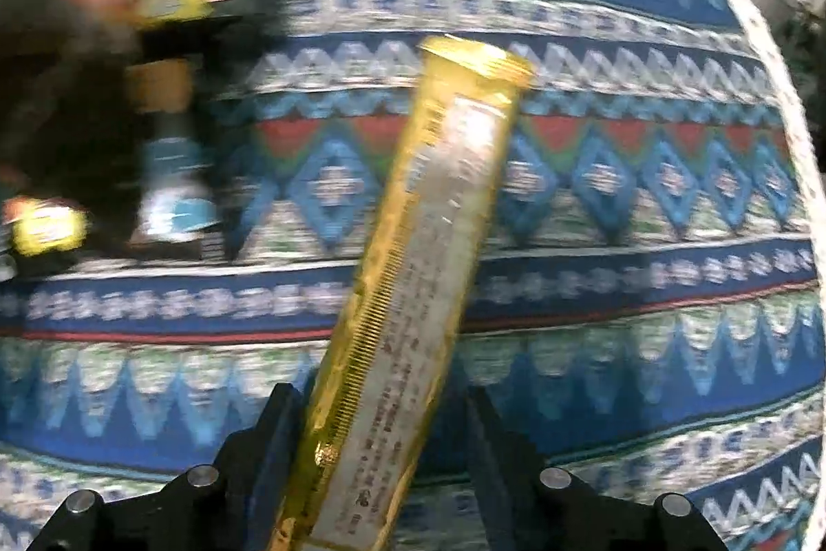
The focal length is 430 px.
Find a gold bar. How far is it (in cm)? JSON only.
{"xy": [397, 342], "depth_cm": 11.7}
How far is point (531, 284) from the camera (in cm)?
15.3
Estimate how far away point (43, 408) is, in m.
0.13
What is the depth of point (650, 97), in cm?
16.3
